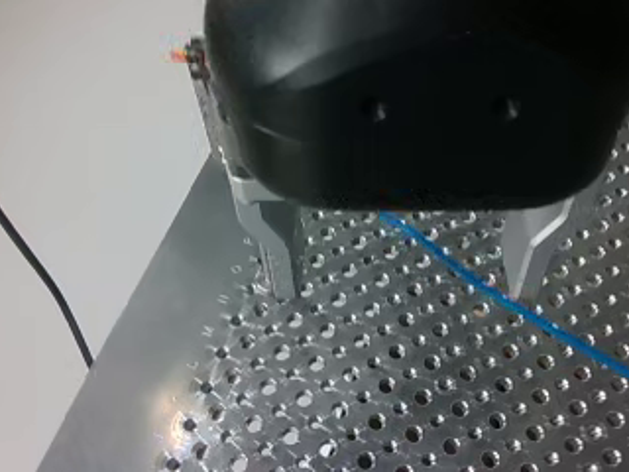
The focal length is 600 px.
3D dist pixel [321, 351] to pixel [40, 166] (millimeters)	234
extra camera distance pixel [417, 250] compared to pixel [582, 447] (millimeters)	60
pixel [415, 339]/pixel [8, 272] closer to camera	pixel [415, 339]
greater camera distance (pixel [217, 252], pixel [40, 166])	pixel [40, 166]
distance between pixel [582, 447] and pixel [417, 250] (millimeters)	140
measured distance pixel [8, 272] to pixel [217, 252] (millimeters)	134
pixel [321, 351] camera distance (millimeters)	327
